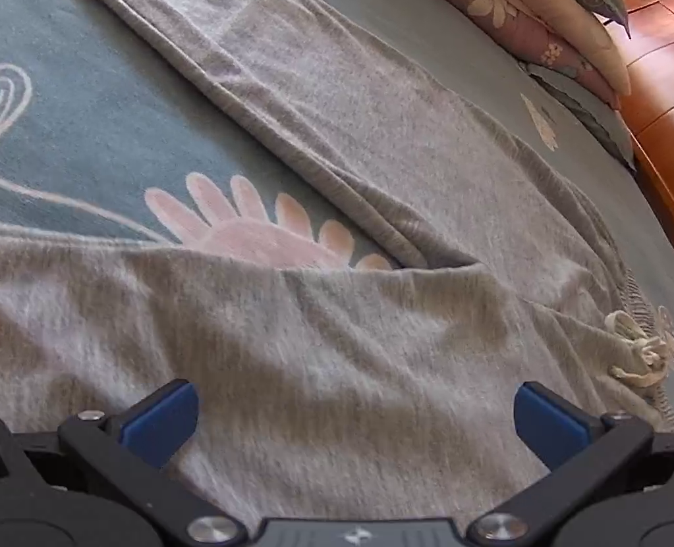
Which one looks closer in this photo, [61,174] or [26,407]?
[26,407]

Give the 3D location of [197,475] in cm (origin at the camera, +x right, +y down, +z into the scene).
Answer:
(-4.2, 6.0, 13.3)

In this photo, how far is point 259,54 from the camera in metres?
0.293

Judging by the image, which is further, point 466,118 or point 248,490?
point 466,118

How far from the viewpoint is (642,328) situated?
0.408 metres

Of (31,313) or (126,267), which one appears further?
(126,267)

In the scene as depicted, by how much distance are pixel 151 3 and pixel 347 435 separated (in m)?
0.243

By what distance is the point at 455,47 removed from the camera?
2.012 feet

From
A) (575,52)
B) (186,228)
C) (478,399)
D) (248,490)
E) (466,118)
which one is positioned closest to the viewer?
(248,490)

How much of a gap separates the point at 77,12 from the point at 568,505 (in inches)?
11.13

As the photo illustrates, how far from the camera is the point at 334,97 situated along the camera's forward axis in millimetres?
319

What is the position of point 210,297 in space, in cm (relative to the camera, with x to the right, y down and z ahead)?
(-4.3, 0.8, 16.3)

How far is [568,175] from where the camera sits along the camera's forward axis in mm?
593

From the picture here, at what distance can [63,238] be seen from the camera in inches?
5.66

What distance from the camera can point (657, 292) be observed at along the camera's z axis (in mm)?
615

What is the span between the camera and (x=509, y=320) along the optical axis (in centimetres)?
27.4

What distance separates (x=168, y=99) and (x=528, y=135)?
0.473 metres

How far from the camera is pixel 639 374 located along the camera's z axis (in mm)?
342

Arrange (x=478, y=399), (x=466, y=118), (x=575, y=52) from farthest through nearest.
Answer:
(x=575, y=52), (x=466, y=118), (x=478, y=399)

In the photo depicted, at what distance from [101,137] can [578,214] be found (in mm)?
426

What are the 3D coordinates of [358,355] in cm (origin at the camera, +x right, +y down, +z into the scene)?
(0.9, 3.3, 19.5)

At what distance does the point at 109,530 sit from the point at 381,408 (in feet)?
0.453

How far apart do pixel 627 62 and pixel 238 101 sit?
1.448 metres
